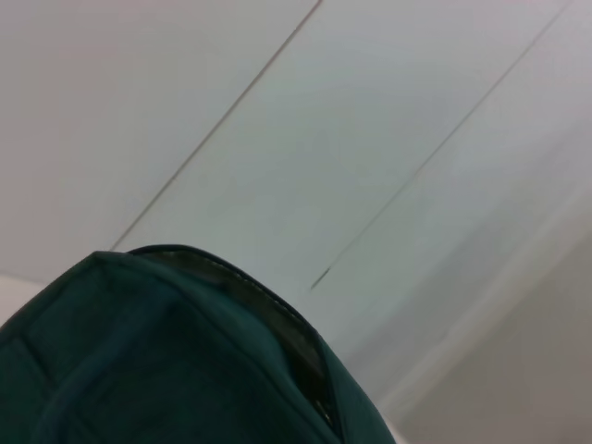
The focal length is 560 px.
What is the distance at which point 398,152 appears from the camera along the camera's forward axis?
74.7 cm

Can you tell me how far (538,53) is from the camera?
79.1 centimetres

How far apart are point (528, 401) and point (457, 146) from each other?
3.171 feet

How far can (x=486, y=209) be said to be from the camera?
3.426 feet

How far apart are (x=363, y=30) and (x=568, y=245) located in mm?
1184

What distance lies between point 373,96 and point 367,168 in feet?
0.38

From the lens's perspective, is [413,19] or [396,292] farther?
[396,292]

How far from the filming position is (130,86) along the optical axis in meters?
0.46

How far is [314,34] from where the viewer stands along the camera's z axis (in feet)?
1.76

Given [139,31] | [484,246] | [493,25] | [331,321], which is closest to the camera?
[139,31]

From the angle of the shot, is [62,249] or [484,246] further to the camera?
[484,246]

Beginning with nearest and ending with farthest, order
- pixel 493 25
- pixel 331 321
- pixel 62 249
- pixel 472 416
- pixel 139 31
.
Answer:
1. pixel 139 31
2. pixel 62 249
3. pixel 493 25
4. pixel 331 321
5. pixel 472 416

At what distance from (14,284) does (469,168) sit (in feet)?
2.20

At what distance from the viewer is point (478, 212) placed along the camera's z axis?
1.03m

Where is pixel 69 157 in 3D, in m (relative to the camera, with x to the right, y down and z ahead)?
(-0.183, -0.055, 0.471)

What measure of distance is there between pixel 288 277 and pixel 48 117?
433 mm

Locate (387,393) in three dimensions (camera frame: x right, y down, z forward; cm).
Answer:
(24.2, 42.5, 142.3)

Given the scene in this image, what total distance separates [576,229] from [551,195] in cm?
34.1

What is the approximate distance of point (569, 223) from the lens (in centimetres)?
139.0

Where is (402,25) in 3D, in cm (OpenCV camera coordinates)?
(11.8, -21.0, 59.7)

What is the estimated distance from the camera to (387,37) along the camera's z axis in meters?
0.59

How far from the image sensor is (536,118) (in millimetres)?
916
